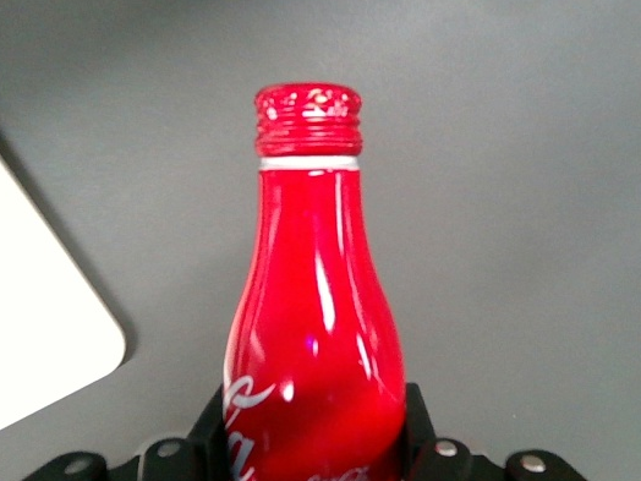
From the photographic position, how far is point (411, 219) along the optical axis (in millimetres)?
439

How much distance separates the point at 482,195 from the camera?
0.44 meters

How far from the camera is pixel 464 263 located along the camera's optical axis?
451 mm

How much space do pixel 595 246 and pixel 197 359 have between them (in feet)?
1.33

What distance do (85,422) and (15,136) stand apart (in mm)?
271

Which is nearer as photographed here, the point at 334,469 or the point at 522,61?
the point at 334,469

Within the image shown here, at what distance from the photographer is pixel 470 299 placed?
460 millimetres

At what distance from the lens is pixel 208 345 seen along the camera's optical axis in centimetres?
45.3

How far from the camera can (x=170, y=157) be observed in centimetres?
41.5

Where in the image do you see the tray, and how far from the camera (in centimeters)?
(7, 331), 43.5 centimeters

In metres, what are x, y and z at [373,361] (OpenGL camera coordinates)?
(0.014, -0.033, -0.126)

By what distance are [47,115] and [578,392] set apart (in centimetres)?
57.9

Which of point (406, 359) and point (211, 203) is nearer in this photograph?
point (211, 203)

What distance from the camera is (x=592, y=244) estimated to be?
1.494 ft

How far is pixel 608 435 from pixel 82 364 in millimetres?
555

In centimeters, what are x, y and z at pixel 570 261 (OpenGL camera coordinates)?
(25.0, -2.1, -45.8)

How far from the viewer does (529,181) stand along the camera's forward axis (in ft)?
1.44

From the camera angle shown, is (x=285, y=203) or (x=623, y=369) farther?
(x=623, y=369)
